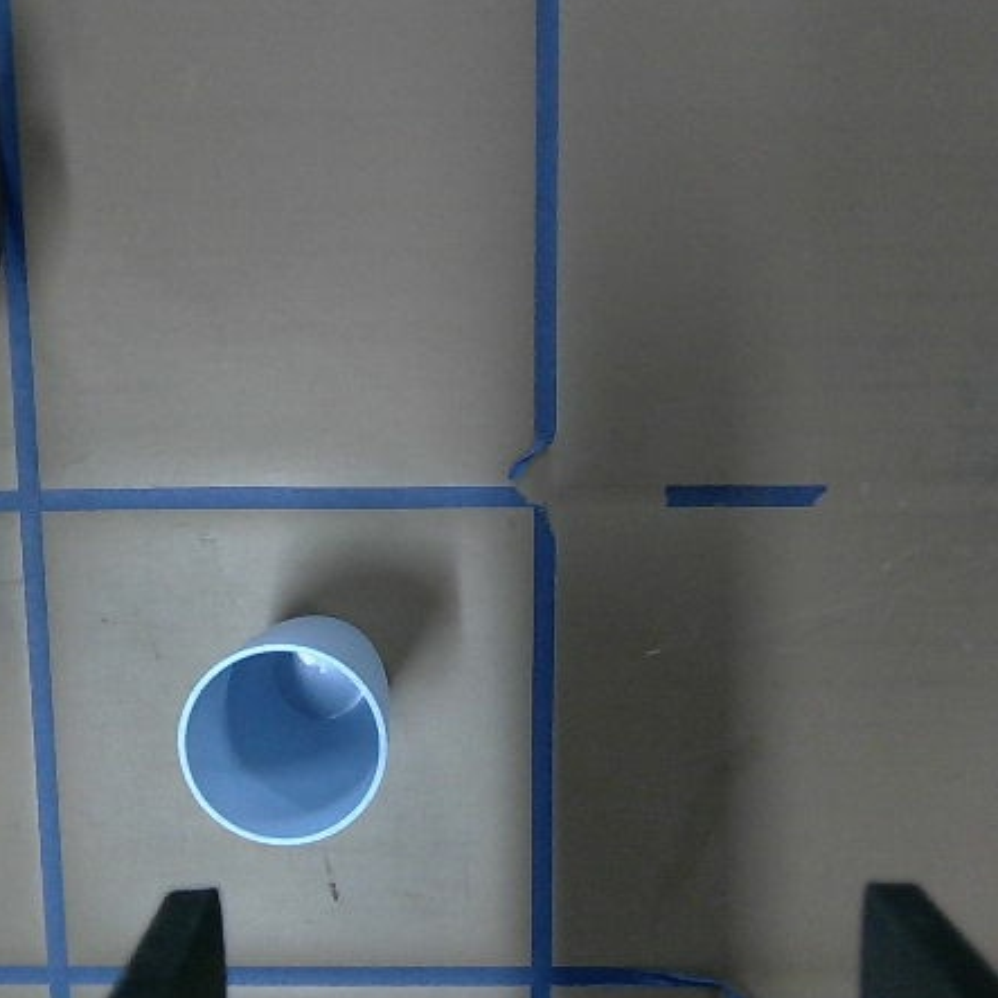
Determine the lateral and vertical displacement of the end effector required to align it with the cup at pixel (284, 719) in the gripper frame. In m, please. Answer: 0.10 m to the left, 0.07 m down
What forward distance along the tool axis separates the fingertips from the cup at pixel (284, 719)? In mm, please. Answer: 320 mm
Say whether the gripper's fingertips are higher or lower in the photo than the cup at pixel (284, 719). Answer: lower
